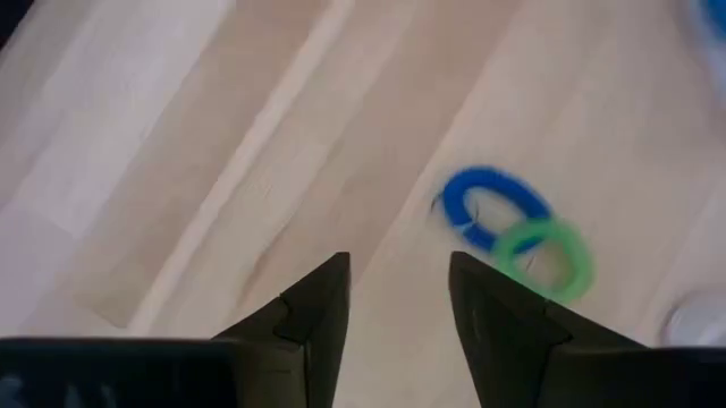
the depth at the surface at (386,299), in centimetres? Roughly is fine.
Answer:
19 cm
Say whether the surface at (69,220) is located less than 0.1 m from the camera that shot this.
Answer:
no
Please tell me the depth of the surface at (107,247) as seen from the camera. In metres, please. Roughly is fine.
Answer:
0.20 m
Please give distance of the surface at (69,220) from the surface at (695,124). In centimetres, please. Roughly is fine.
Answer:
35 cm
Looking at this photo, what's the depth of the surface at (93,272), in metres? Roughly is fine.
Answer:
0.20 m
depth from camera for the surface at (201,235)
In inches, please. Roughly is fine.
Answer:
8 in
